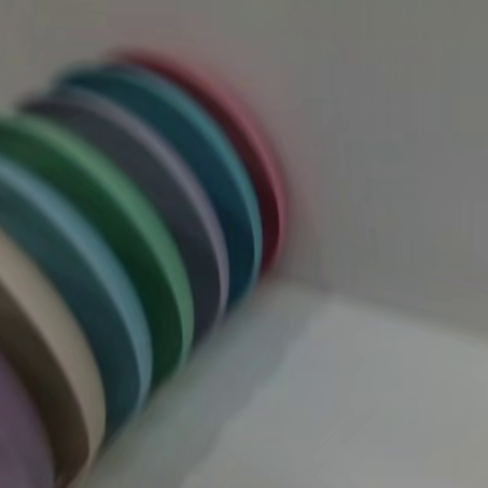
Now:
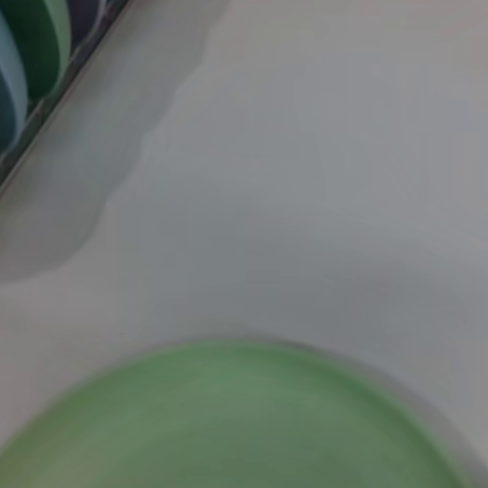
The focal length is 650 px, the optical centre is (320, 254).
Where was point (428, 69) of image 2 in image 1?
[459, 403]
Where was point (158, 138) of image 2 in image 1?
[235, 432]
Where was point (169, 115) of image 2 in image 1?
[246, 414]
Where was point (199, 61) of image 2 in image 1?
[275, 371]
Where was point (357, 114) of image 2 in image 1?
[400, 434]
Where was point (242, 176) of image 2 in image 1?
[301, 476]
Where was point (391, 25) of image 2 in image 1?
[431, 362]
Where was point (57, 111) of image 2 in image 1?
[155, 399]
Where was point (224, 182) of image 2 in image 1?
[285, 479]
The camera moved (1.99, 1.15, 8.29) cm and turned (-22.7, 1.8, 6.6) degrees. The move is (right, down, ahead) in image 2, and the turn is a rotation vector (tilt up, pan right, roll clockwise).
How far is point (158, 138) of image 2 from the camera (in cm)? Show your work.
In image 1: (235, 432)
Lens distortion: small
Corrected for the turn = (235, 432) rotated by (22.7, -1.8, -6.6) degrees = (223, 180)
Disparity in x = 223 - 158 = 65 px
Pixels from centre = 223 - 320 = -97 px
Depth = (focal length · move right - pixels from centre · move ahead) / disparity = (650 · 1.99 - (-97) · 8.29) / 65 = (1293.5 - (-804.13)) / 65 = 2097.63 / 65 = 32.3 cm
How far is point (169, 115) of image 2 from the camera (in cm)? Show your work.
In image 1: (246, 414)
Lens distortion: small
Corrected for the turn = (246, 414) rotated by (22.7, -1.8, -6.6) degrees = (230, 162)
Disparity in x = 230 - 169 = 61 px
Pixels from centre = 230 - 320 = -90 px
Depth = (focal length · move right - pixels from centre · move ahead) / disparity = (650 · 1.99 - (-90) · 8.29) / 61 = (1293.5 - (-746.1)) / 61 = 2039.6 / 61 = 33.4 cm
